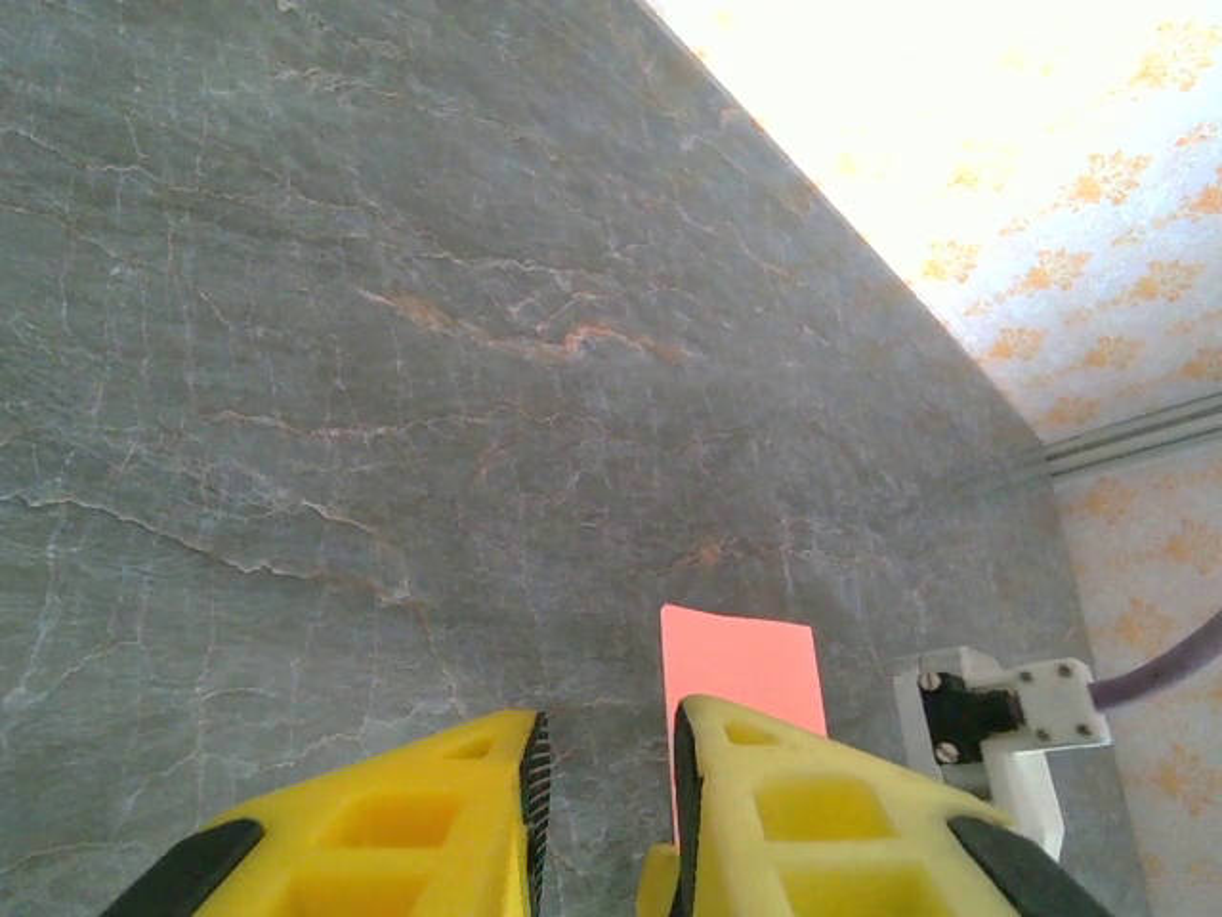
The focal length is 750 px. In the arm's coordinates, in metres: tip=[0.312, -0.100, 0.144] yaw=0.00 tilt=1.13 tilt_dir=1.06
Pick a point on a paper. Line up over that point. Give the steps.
Paper: at (757, 663)
Going straight down, the gripper lands at: (216, 784)
Offset right in the picture ≈ 0.222 m
Offset up in the picture ≈ 0.059 m
Picture right, in the arm's axes = (cos(yaw), sin(yaw)) = (cos(0.00), sin(0.00)) = (1.000, 0.000)
Picture up, in the arm's axes = (-sin(yaw), cos(yaw)) = (0.000, 1.000)
Move = offset right × picture right + offset up × picture up = 0.222 × (1.000, 0.000) + 0.059 × (0.000, 1.000) = (0.222, 0.059) m
Goal = tip + move = (0.312, -0.100) + (0.222, 0.059) = (0.534, -0.041) m
Distance to move = √(0.222² + 0.059²) = 0.230 m
Lined up before the move (within 0.02 m)? 0.230 ≥ 0.02, so no
